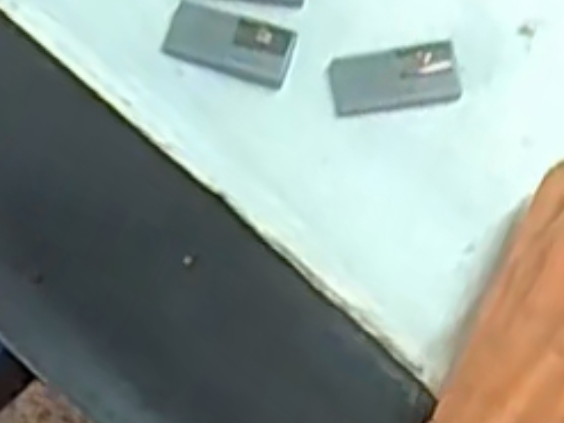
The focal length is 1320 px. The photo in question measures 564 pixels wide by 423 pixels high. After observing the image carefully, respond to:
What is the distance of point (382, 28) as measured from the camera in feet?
1.000

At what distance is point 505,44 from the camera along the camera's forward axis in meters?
0.304

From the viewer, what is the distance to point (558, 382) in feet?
0.705

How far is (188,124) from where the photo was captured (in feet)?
0.937

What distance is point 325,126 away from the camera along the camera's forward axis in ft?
0.968

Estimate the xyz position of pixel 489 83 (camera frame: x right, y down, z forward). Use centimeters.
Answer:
(4.7, -2.9, 30.1)

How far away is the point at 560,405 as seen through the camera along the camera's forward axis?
21.2 centimetres

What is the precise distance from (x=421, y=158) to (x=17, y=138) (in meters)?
0.088

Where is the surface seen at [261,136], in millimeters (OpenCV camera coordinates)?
(-4, -16, 289)

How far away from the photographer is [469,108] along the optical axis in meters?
0.299

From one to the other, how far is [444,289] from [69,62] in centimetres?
9.4

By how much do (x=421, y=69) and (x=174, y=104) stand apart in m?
0.056

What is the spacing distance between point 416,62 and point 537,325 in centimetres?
9.0

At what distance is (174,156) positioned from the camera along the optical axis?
0.919 feet

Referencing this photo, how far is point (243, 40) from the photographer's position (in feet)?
0.981

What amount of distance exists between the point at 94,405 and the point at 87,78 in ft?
0.228

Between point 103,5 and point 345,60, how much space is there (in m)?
0.055

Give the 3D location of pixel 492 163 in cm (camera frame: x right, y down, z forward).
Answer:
(4.7, -1.1, 29.5)
